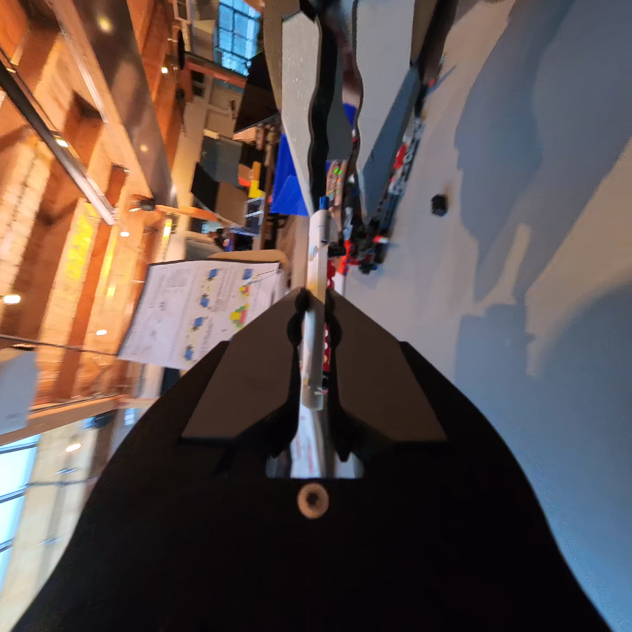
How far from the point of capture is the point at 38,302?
145.00 inches

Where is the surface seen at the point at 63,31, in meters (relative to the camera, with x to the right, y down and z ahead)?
(-3.060, -3.450, 3.211)

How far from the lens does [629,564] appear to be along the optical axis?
0.106 meters

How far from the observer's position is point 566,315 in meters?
0.138

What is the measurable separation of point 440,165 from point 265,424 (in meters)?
0.277

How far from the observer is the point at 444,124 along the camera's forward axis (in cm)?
25.0

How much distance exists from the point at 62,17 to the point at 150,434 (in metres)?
5.488

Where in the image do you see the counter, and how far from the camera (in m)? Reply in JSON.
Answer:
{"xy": [547, 239], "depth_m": 0.152}

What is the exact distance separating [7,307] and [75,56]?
3406mm

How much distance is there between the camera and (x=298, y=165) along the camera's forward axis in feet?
0.499

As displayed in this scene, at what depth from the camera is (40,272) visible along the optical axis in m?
3.740

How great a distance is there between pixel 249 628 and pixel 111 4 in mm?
5523

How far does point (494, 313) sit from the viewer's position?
17.6 cm

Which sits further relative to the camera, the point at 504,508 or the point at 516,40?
the point at 516,40

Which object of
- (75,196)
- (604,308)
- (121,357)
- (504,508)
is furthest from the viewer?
(75,196)

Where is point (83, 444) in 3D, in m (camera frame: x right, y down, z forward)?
(-4.194, 2.318, 4.782)

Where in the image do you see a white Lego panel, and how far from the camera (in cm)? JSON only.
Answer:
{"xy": [316, 270], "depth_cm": 13.0}

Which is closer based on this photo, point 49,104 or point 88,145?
point 49,104

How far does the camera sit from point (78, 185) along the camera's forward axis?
3.729 m
